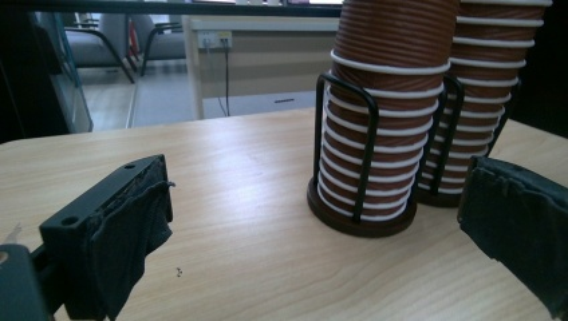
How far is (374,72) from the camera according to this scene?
0.643 ft

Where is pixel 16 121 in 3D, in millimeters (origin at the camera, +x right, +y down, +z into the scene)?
(-979, -145, 1057)

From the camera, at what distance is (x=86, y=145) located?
388 mm

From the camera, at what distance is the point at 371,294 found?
0.207m

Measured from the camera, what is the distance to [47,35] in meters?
1.138

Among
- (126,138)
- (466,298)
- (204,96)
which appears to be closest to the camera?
(466,298)

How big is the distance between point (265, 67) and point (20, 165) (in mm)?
1420

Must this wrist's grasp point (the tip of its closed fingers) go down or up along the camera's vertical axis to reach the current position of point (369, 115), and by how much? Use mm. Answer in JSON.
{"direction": "up", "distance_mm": 39}

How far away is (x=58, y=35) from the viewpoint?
52.56 inches

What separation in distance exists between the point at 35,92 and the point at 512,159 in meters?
1.485

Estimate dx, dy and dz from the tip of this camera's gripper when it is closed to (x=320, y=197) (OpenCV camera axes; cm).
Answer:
(2.6, 2.8, 16.6)

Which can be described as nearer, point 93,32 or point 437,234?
point 437,234

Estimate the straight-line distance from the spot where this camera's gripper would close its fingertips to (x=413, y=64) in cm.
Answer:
12.7

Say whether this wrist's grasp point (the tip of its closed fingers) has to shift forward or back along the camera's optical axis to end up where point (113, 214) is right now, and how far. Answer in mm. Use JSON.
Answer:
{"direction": "back", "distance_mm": 51}

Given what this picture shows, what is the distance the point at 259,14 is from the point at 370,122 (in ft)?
3.639

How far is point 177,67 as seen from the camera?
363.5 centimetres

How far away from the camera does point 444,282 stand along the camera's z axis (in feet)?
0.711

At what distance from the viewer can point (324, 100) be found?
0.256m

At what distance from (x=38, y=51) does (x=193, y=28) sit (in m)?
0.629

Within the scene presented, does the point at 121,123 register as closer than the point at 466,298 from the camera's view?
No

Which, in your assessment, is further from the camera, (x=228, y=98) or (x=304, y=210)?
(x=228, y=98)

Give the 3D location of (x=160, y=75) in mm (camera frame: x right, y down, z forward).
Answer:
(-1397, -961, 3266)

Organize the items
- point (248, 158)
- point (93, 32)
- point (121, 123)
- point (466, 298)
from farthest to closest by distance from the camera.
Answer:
point (93, 32) → point (121, 123) → point (248, 158) → point (466, 298)

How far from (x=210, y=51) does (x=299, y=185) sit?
1.369m

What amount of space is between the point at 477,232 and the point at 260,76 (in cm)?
165.2

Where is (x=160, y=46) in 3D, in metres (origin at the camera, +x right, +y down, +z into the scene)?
(-1.300, -1.203, 3.035)

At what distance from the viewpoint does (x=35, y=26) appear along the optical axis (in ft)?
3.511
